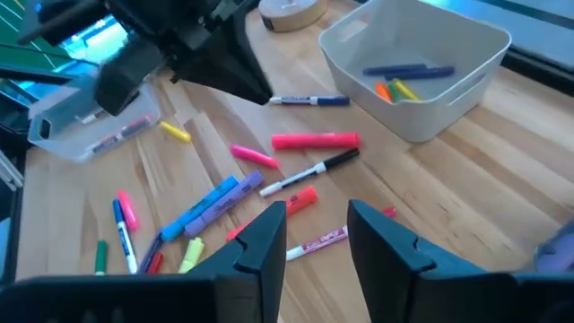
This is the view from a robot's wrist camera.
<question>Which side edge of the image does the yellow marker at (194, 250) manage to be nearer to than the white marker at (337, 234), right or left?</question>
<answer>Left.</answer>
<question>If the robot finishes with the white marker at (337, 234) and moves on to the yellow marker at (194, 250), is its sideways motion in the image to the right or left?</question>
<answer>Left.</answer>
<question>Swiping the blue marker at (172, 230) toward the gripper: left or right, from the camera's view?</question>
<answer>Right.</answer>
